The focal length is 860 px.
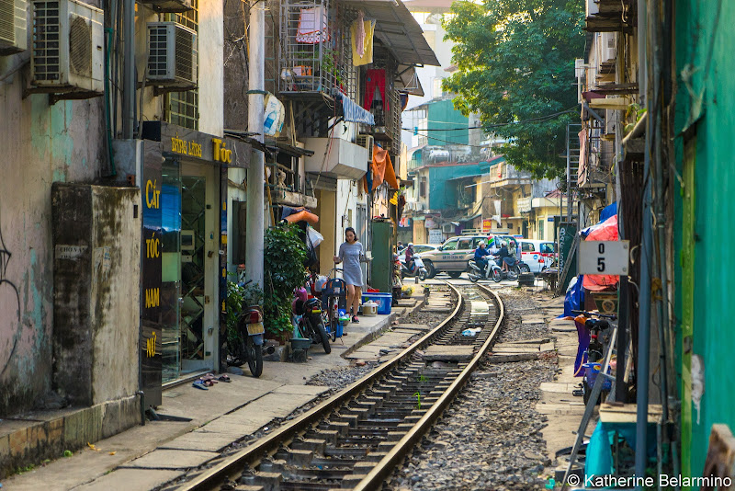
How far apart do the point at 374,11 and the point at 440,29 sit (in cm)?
5697

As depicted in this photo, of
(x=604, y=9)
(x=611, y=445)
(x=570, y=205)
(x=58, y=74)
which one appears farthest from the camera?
(x=570, y=205)

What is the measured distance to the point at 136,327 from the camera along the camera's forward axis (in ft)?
28.6

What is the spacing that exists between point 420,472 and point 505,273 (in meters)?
30.5

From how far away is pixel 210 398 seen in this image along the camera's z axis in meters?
10.1

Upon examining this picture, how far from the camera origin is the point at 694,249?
5199mm

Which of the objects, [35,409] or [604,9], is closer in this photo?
[35,409]

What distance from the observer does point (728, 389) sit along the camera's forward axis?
4.04 m

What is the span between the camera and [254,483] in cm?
684

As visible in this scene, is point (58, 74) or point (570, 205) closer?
point (58, 74)

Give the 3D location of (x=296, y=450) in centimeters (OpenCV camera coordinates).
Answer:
(-66, 189, 799)

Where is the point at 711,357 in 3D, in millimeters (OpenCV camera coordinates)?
(1815, 589, 4559)

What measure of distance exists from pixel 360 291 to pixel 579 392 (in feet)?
27.8

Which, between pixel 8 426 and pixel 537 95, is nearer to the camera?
pixel 8 426

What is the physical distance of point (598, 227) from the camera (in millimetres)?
9938

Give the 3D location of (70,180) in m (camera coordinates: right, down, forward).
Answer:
(-2.81, -0.61, 8.18)

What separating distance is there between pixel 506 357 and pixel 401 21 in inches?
432

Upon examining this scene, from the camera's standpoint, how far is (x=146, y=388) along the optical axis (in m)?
8.98

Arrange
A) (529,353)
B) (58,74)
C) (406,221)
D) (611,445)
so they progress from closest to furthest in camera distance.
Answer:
(611,445) → (58,74) → (529,353) → (406,221)

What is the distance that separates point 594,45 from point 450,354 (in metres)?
12.0

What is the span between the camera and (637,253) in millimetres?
7145

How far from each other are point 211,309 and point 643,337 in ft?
23.6

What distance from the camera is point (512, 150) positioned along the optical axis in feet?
111
